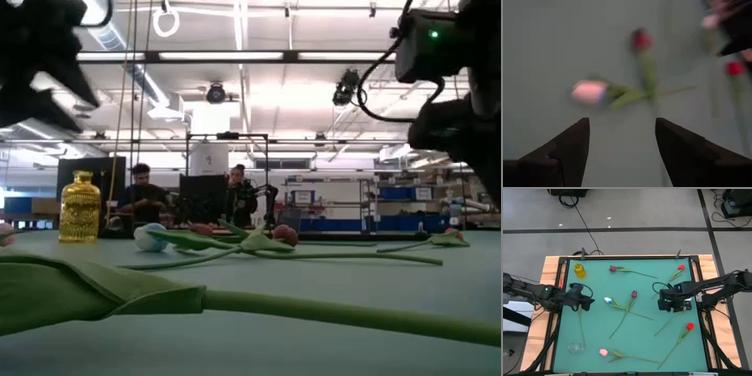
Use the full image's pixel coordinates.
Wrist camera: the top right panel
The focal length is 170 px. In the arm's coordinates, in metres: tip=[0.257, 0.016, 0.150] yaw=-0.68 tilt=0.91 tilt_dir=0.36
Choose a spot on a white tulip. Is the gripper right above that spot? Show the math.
White tulip: at (589, 91)
Where the gripper would land: (553, 148)
Offset right in the picture ~ 0.041 m
Offset up in the picture ~ 0.088 m
Picture right, in the arm's axes = (cos(yaw), sin(yaw)) = (cos(-0.68), sin(-0.68)) = (0.778, -0.629)
Picture up, in the arm's axes = (-sin(yaw), cos(yaw)) = (0.629, 0.778)
Move = offset right * picture right + offset up * picture up = 0.041 * (0.778, -0.629) + 0.088 * (0.629, 0.778) = (0.087, 0.043) m
Goal = tip + move = (0.257, 0.016) + (0.087, 0.043) = (0.344, 0.059) m
Distance to move = sqrt(0.087**2 + 0.043**2) = 0.097 m
Lined up (within 0.02 m)? 0.097 >= 0.02, so no
